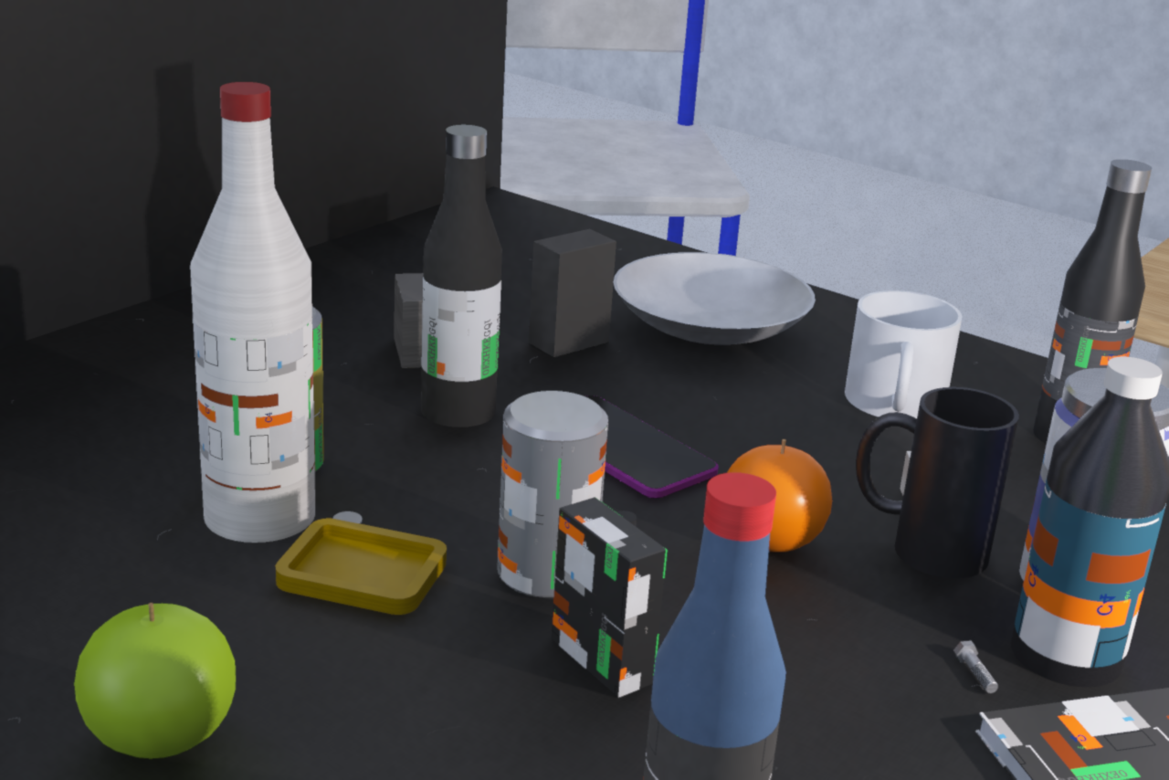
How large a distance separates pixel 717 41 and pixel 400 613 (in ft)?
11.40

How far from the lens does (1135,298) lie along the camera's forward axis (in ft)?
3.85

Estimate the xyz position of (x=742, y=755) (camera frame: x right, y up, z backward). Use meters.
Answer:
(0.071, -0.165, -0.688)

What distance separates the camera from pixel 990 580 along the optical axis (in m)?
1.04

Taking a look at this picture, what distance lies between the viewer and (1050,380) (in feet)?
4.01

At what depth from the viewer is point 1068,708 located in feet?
2.94

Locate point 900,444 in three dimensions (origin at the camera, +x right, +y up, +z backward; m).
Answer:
(0.252, -0.043, -1.221)

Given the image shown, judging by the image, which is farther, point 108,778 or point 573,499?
point 573,499

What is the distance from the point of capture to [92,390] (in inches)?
48.01

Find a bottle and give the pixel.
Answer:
[461,291]

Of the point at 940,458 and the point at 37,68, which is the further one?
the point at 37,68

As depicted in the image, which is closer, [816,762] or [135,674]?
[135,674]

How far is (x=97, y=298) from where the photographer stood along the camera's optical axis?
134.3cm

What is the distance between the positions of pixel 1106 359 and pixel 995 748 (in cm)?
42.6

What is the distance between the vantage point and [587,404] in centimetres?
97.5

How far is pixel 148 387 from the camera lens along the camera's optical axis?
1.23 metres

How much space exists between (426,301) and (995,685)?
0.51 m

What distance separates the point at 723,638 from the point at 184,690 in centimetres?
29.9
